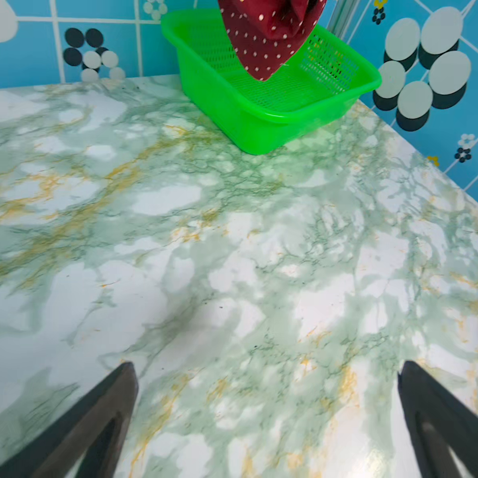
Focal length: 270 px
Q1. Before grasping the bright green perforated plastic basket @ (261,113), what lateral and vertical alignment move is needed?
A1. 0.1 cm to the right; 5.2 cm up.

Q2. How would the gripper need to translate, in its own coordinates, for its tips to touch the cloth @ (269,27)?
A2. 0.6 cm to the right; 12.2 cm up; 18.4 cm forward.

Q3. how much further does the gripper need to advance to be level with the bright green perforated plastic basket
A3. 31.5 cm.

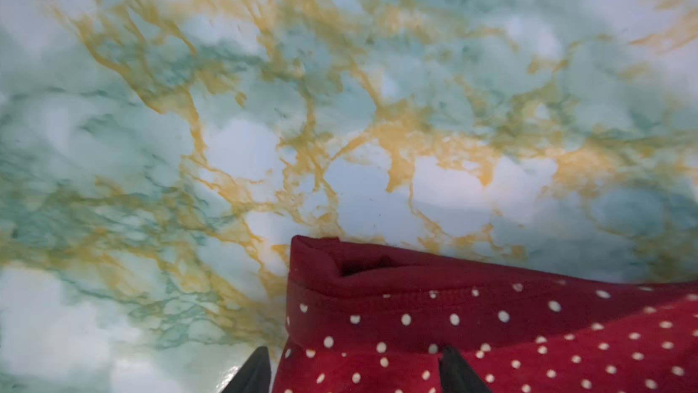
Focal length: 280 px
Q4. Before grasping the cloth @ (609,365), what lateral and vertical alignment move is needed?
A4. 11.6 cm to the right; 2.9 cm down.

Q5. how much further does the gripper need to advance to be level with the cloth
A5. 1.9 cm.

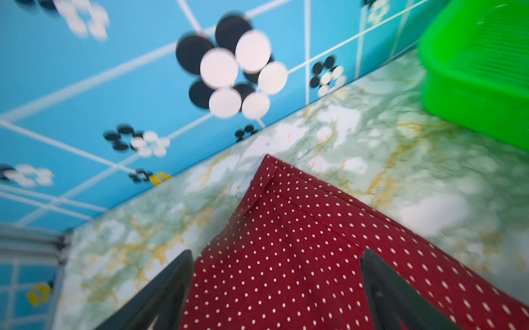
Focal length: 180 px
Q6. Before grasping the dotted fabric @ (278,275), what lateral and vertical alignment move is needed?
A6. 0.7 cm to the right; 14.7 cm down.

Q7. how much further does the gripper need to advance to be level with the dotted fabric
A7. 8.4 cm.

